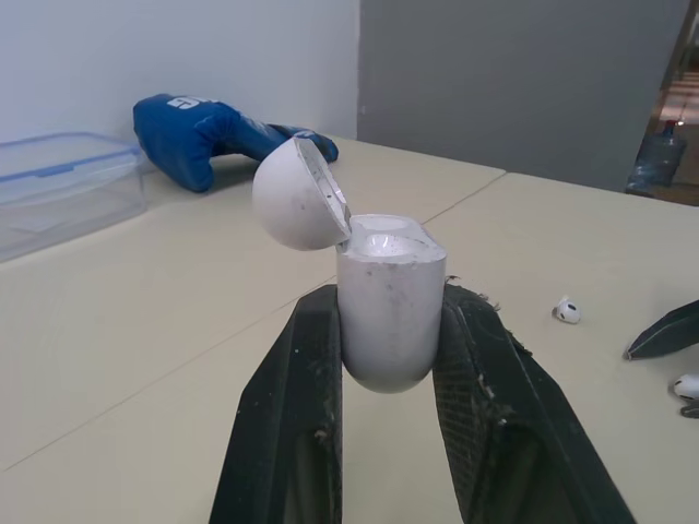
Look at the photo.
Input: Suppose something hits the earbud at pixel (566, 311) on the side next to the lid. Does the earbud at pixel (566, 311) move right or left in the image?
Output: Right
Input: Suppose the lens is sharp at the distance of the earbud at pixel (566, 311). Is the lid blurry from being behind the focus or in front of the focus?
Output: In front of the focus
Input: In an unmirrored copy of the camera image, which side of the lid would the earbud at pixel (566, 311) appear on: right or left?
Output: Right
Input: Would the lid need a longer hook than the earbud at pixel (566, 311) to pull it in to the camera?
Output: No
